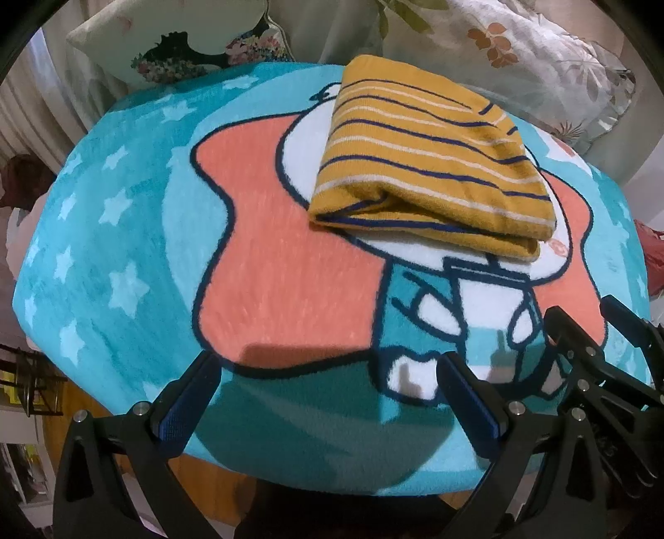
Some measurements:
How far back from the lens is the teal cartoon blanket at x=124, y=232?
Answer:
Around 7.7 in.
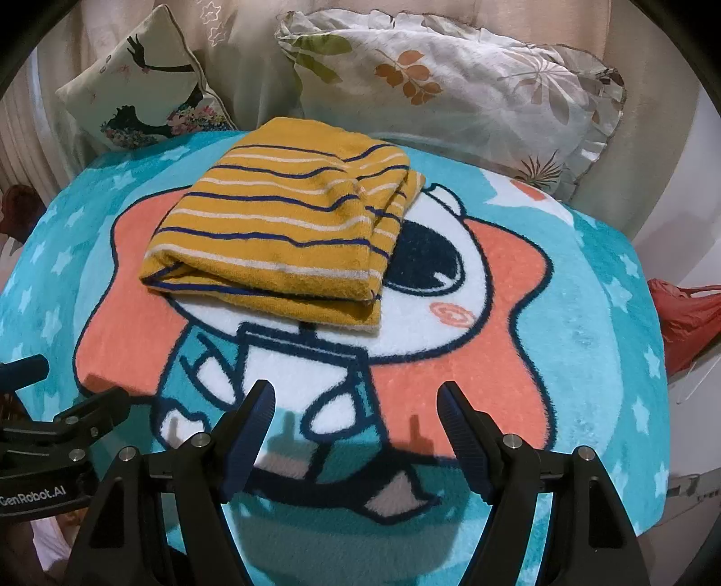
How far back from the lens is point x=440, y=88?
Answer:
Around 9.6 in.
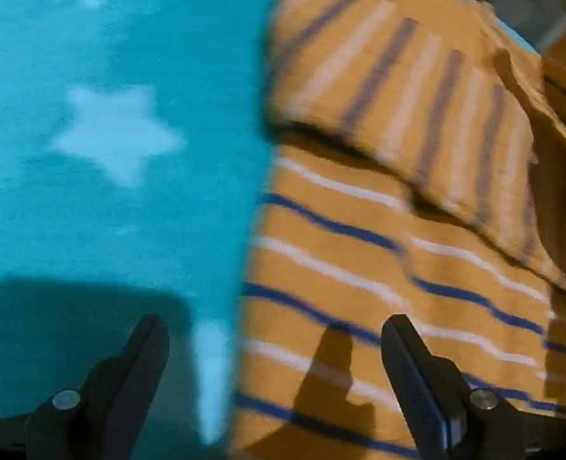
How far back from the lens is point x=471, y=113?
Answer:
Around 7.8 in.
